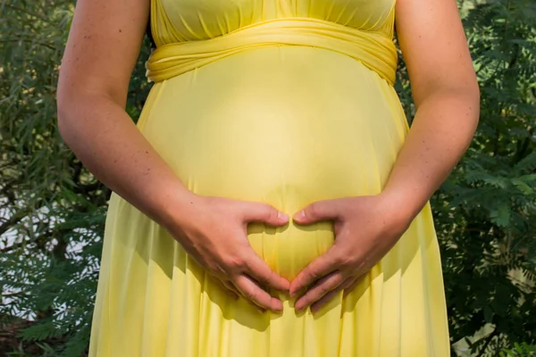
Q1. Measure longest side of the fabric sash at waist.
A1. 0.30 meters

